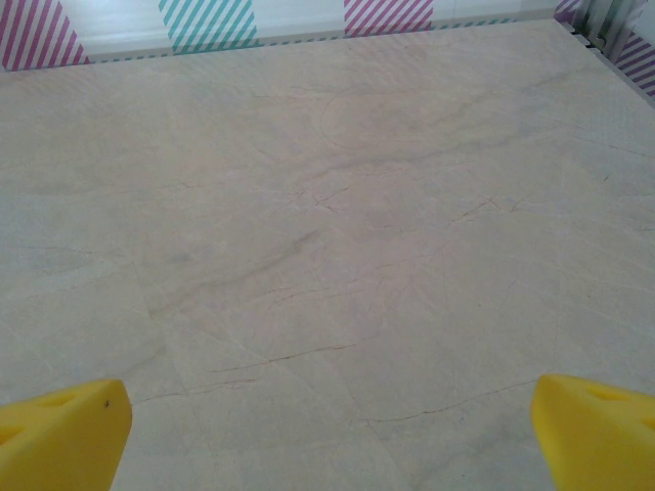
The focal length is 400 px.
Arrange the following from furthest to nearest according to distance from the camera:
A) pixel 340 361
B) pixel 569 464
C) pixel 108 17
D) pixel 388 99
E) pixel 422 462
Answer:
pixel 108 17
pixel 388 99
pixel 340 361
pixel 422 462
pixel 569 464

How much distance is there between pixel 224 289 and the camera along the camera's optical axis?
0.663ft

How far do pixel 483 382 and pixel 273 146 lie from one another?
7.68 inches

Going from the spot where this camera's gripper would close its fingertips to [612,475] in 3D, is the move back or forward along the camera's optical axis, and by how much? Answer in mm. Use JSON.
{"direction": "back", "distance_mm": 23}

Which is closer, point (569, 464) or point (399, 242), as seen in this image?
point (569, 464)

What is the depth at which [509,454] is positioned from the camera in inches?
5.74

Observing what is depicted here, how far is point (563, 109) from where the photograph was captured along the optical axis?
0.927 feet

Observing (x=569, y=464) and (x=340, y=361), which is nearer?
(x=569, y=464)

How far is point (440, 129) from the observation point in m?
0.277

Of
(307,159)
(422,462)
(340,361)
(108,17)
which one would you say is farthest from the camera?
(108,17)

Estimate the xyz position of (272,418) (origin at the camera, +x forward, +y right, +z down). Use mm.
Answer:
(160, -20, 69)

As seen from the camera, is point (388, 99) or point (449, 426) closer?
point (449, 426)

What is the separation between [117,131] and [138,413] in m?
0.224

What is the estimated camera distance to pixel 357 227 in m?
0.223

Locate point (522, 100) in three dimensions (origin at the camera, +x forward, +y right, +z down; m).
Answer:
(0.294, 0.147, -0.108)

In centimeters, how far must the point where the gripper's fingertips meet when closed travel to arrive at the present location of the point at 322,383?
7.8

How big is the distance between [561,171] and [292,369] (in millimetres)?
198

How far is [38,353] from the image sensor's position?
0.186 m

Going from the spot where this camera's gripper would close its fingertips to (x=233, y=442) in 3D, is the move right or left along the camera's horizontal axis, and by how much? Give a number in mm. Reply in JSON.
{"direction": "left", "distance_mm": 36}

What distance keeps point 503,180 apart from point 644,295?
9.3 cm

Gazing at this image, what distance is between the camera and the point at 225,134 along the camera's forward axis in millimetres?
291

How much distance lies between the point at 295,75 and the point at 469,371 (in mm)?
277

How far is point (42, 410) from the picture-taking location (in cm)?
7.5

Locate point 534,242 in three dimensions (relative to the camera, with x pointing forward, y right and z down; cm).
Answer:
(20.8, 11.0, -0.2)

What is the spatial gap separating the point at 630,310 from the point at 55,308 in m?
0.275

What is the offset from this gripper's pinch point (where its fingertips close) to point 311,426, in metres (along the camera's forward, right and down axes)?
(0.064, -0.006, 0.035)

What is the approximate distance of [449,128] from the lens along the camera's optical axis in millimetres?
277
